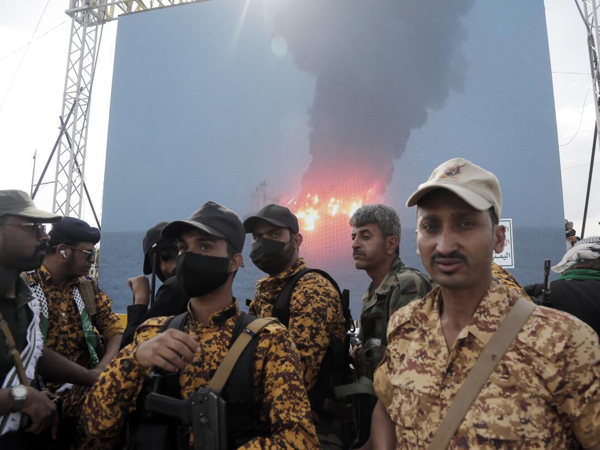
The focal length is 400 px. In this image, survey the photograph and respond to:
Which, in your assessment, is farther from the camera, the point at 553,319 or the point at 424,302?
the point at 424,302

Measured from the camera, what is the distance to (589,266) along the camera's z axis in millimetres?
2933

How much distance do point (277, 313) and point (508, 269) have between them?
8477 millimetres

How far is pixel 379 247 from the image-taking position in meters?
2.78

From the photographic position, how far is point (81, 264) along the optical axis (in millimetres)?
3034

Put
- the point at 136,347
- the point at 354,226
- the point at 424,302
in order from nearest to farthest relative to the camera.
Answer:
the point at 424,302 → the point at 136,347 → the point at 354,226

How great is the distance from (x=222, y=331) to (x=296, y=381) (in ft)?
1.30

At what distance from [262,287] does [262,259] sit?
24cm

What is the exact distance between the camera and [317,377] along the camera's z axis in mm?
2377

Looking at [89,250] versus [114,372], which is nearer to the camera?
[114,372]

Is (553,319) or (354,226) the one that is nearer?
(553,319)

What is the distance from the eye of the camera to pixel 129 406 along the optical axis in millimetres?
1704

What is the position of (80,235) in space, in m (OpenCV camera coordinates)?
(-1.66, 0.08, 3.09)

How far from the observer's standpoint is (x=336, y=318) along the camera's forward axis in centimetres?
248

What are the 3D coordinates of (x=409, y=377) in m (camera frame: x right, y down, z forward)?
(0.36, 0.50, 1.30)

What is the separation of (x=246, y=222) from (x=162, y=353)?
4.91ft

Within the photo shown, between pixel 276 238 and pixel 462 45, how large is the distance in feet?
31.1

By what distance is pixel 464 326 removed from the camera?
130 centimetres

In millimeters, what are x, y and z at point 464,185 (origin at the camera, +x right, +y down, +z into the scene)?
(531, -128, 1283)

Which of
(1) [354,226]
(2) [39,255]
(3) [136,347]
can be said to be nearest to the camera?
(3) [136,347]

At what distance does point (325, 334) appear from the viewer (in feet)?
7.67

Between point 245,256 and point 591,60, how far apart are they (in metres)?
9.23

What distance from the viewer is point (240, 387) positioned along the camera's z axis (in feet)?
5.18
